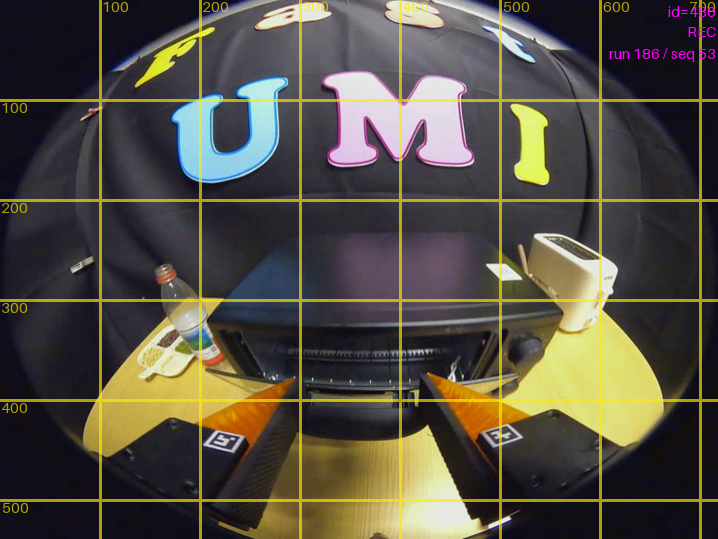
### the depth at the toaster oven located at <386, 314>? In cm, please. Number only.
18.5

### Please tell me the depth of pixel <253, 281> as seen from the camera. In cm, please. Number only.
24.8

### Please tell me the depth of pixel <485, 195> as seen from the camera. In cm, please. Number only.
52.8

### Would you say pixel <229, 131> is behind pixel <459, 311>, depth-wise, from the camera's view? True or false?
True.

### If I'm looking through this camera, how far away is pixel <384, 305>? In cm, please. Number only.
19.7

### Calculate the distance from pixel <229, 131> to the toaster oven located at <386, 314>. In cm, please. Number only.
56.9

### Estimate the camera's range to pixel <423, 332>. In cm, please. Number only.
17.1

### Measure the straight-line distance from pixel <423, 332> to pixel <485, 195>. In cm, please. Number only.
52.7

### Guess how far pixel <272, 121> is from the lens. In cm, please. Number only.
41.1

